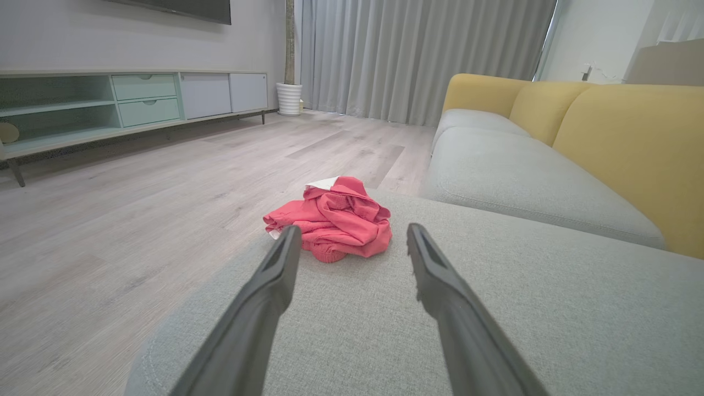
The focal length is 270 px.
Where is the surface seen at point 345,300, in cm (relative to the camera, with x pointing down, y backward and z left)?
(9.6, -28.5, 0.7)

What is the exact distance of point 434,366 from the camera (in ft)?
0.750

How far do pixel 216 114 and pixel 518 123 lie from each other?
2481 mm

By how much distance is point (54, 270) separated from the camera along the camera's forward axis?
75.7cm

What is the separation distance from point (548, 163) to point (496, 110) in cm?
199.9

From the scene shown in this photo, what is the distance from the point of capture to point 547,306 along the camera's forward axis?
0.288 meters

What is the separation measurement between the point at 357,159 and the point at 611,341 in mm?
1849

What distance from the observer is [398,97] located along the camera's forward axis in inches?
145.66

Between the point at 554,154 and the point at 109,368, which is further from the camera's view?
the point at 554,154

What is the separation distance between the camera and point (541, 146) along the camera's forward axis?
4.123 feet

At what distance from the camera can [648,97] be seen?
0.834m

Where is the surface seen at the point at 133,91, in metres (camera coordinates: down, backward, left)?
(-0.719, -1.559, 1.318)

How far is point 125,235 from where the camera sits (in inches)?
37.34

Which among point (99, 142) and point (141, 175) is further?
point (99, 142)

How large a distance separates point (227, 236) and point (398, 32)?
352.9 centimetres

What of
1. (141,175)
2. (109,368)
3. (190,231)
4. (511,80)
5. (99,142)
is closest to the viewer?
(109,368)

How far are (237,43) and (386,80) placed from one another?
1914mm

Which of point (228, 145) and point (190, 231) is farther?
point (228, 145)

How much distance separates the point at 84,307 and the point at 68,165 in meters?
1.334

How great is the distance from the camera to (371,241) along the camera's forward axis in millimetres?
327

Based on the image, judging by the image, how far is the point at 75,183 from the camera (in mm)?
1259

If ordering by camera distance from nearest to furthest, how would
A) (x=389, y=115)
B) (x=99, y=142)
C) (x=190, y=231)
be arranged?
(x=190, y=231) → (x=99, y=142) → (x=389, y=115)

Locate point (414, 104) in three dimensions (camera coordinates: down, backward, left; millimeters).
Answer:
(-1459, -3679, -863)
